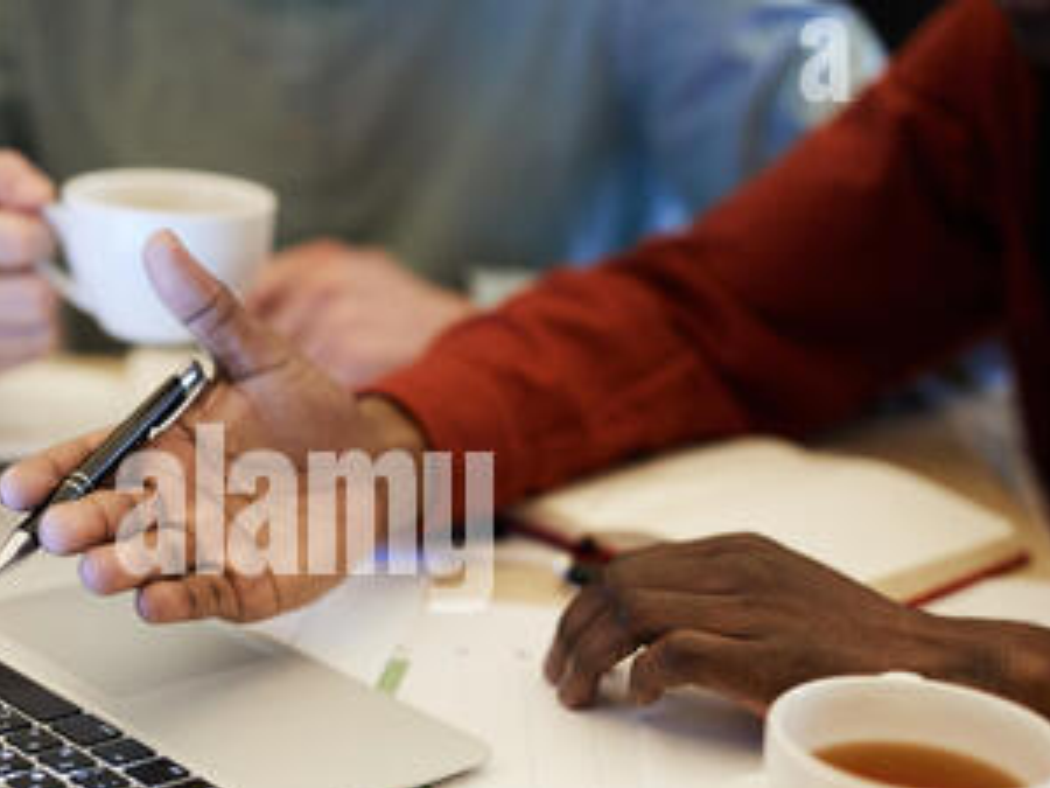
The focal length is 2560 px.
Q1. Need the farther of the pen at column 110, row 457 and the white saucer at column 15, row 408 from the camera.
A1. white saucer

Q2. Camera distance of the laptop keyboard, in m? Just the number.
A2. 0.895

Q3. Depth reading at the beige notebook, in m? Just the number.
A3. 1.124

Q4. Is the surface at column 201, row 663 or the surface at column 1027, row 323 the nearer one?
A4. surface at column 201, row 663

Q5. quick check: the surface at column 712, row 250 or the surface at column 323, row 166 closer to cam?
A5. surface at column 712, row 250

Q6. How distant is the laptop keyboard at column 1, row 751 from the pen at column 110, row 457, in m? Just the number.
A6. 0.132

